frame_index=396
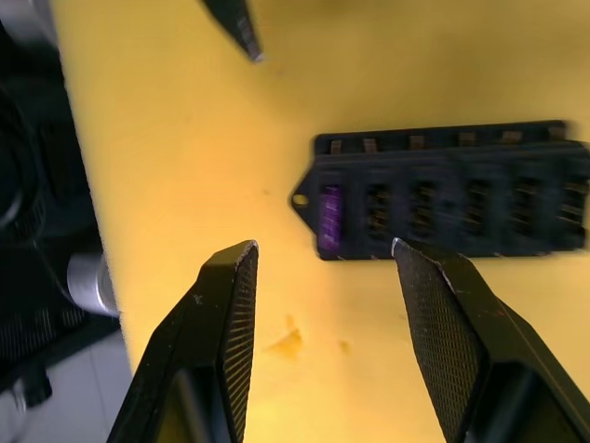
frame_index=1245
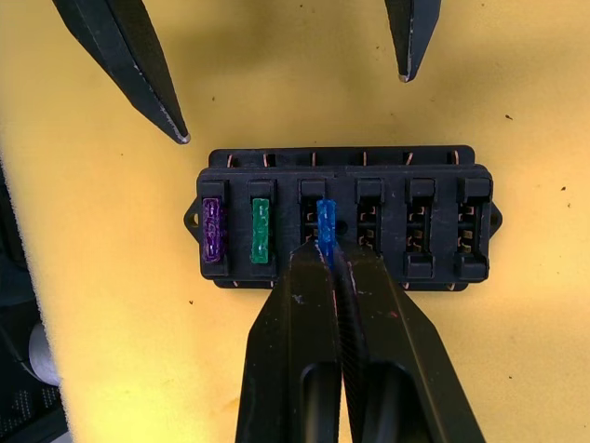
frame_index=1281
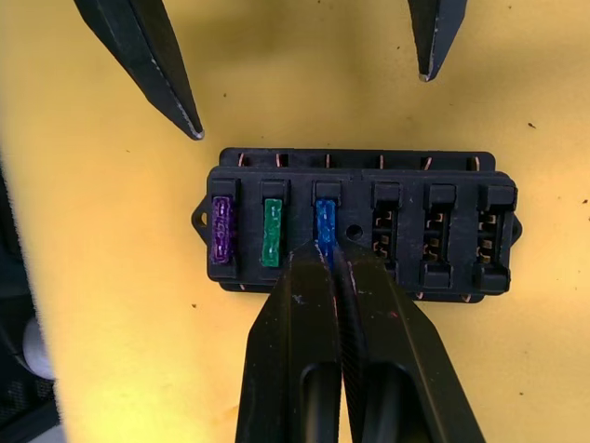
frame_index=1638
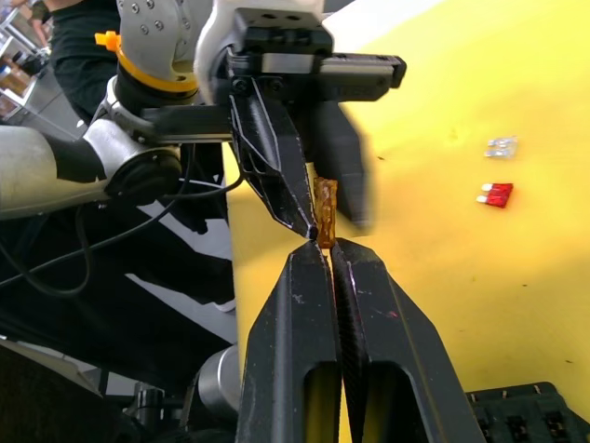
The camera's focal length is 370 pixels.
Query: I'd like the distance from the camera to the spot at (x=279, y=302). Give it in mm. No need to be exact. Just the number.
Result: 69
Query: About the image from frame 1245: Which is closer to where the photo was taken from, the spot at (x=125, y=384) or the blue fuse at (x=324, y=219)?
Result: blue fuse at (x=324, y=219)
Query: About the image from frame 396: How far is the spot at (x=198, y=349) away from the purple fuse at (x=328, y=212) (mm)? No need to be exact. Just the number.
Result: 65
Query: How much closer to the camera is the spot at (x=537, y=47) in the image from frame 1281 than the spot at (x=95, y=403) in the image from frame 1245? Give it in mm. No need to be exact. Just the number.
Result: 33
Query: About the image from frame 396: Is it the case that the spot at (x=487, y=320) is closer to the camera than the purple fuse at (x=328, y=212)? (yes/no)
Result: Yes.
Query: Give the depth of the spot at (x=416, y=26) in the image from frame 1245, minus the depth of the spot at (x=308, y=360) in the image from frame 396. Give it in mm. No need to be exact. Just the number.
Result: -50
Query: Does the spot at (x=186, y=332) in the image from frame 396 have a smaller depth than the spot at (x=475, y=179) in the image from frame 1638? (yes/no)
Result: Yes.
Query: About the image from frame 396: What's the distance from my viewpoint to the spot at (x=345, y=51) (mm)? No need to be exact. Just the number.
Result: 118
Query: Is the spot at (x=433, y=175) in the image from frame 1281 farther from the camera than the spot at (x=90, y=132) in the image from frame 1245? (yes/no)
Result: No.
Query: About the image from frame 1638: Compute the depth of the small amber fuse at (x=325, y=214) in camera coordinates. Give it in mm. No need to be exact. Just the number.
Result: 101
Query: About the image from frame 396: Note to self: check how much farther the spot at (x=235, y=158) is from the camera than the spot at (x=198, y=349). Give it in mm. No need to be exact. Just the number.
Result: 72
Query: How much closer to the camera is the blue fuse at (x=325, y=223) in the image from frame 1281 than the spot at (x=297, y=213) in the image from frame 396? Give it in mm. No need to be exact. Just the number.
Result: 23
